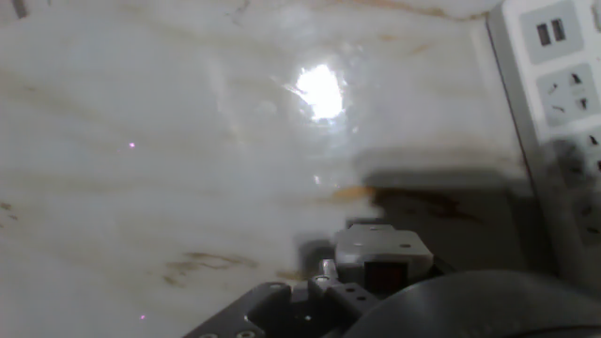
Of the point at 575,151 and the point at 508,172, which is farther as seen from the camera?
the point at 508,172

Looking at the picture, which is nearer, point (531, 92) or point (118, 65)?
point (531, 92)

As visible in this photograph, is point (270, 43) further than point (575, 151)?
Yes

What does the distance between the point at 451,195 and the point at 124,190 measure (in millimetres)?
247

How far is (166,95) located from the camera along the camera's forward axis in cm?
32.1

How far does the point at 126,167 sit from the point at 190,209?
5.9cm

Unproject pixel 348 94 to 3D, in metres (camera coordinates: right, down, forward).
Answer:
(0.031, -0.056, 0.310)

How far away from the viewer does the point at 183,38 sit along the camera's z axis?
1.041 ft

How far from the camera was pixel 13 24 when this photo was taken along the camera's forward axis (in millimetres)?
326

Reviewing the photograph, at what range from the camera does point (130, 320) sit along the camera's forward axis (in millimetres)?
338

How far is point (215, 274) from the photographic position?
330 millimetres

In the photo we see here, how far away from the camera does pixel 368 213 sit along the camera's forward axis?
1.040ft

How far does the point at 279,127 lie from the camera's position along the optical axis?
31.7 centimetres

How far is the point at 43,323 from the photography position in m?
0.344

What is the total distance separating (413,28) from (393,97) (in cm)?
5.0

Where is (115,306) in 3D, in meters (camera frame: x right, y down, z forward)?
(-0.151, 0.108, 0.338)

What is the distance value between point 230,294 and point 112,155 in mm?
141

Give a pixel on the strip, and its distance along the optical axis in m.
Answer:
[554,103], 0.269 m
